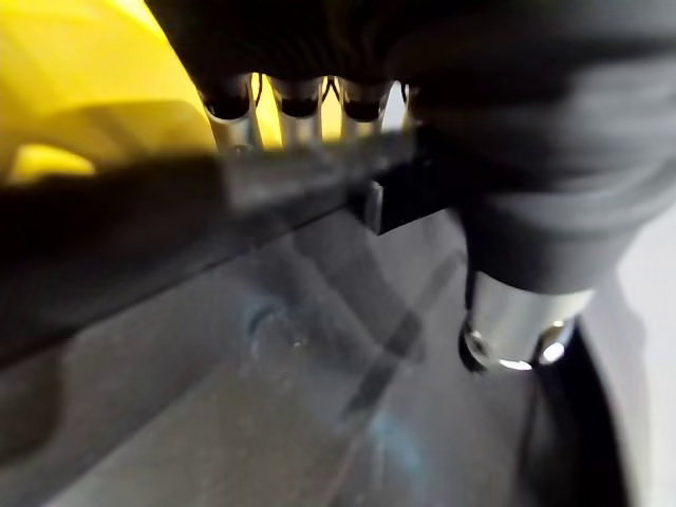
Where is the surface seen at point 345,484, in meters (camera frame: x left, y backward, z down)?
(0.001, -0.107, 0.074)

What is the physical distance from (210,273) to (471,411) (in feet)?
0.410

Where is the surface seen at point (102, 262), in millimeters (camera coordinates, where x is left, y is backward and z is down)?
(60, -78, 0)

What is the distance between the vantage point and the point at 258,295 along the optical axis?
0.359 ft

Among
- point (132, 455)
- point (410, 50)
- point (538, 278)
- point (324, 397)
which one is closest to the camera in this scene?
point (410, 50)

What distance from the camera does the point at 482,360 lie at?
0.094m

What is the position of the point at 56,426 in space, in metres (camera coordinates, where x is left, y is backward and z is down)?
(0.076, -0.082, 0.043)

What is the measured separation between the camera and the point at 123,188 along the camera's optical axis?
73 mm

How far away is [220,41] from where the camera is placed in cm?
6.1

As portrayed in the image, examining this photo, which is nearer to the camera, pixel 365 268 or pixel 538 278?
pixel 538 278

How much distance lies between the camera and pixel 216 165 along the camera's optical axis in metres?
0.073

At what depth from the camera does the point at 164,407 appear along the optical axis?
0.092 metres

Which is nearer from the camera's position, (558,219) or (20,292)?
(558,219)

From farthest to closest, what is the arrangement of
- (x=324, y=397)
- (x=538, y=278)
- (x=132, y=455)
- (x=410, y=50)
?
(x=324, y=397) > (x=132, y=455) > (x=538, y=278) > (x=410, y=50)

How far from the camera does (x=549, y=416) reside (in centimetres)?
16.7

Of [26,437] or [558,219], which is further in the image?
[26,437]

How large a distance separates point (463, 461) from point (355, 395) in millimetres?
59

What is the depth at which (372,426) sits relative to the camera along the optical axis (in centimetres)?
11.8

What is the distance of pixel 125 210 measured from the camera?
0.240 ft

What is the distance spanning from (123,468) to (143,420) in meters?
0.012

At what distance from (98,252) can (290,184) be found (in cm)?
4.9

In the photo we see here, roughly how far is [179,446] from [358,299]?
7.3cm
